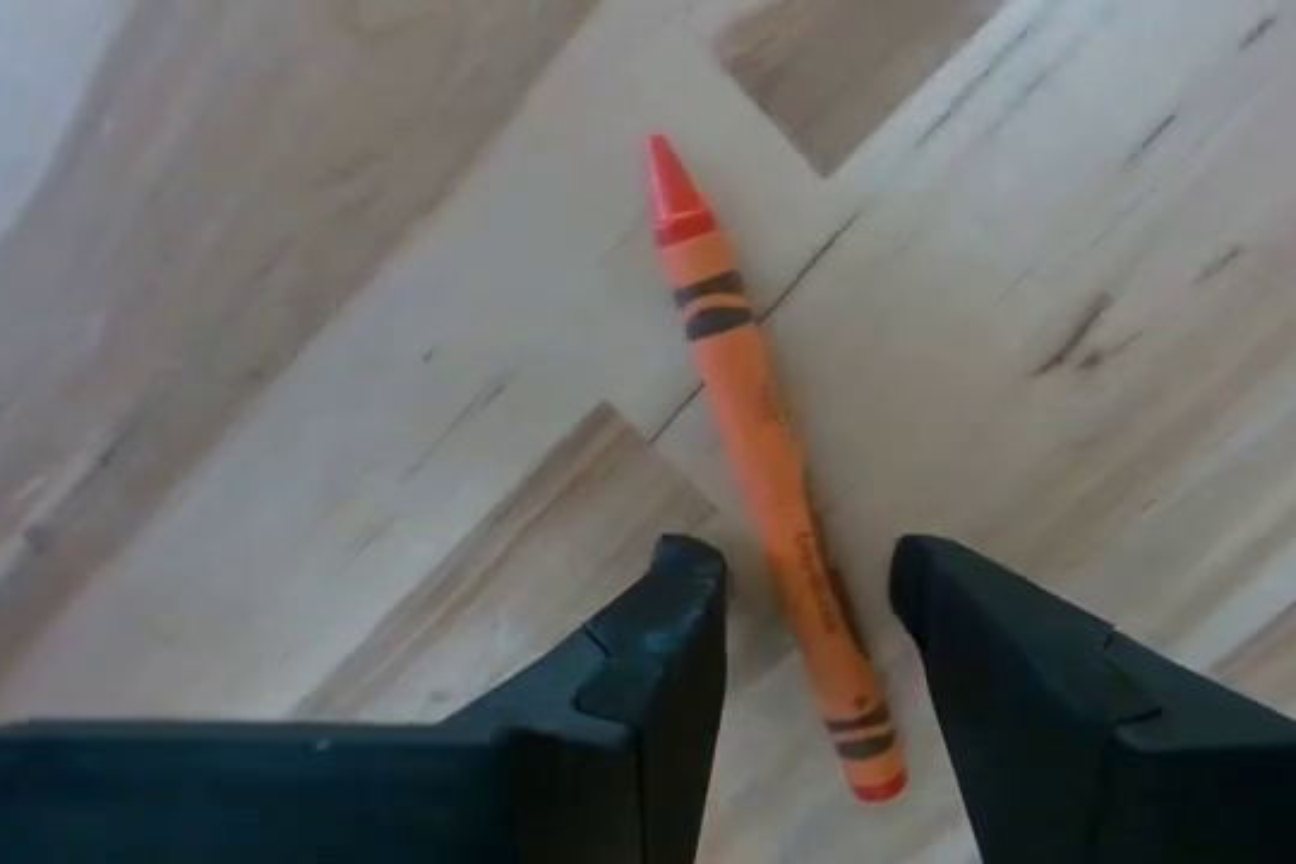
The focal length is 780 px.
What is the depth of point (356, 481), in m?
0.104
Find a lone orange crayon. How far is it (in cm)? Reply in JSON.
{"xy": [764, 457], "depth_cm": 9.8}
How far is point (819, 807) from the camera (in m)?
0.115
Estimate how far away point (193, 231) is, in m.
0.096
